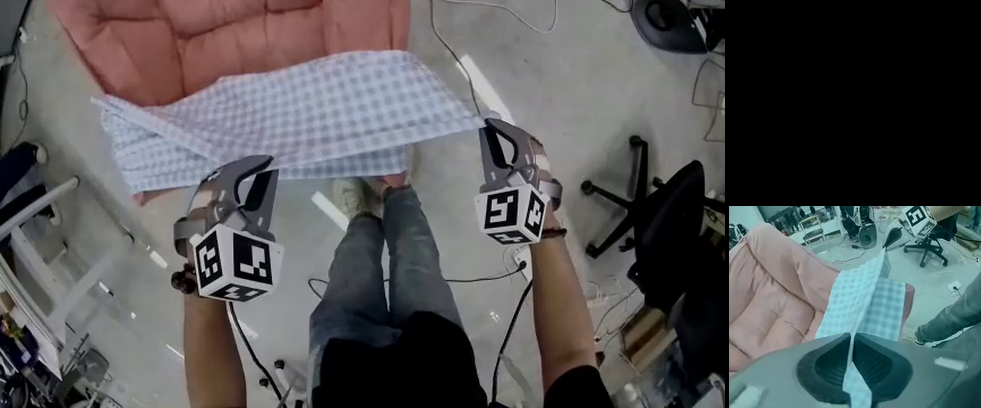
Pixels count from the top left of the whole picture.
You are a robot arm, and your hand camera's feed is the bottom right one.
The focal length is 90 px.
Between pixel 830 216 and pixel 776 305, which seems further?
pixel 830 216

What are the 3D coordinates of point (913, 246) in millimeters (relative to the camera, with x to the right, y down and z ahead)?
(899, -854, 1114)

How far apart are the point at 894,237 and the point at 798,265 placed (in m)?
0.375

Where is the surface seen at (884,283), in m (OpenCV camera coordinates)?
(0.076, -0.058, 0.233)

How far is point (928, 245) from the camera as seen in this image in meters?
0.961

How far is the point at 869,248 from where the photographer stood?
145.5cm

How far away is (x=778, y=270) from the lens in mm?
294

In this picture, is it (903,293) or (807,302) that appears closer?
(903,293)

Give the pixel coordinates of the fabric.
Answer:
(862,305)

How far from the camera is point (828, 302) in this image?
272 millimetres

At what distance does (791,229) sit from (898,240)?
3168mm

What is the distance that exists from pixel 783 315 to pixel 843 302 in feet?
1.013

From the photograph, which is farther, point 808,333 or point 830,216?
point 830,216

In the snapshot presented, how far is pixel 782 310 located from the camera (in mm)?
354

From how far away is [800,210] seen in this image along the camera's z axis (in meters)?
1.461

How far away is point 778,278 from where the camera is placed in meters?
0.317

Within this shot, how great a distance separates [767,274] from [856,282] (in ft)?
1.309

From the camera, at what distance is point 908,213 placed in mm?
166
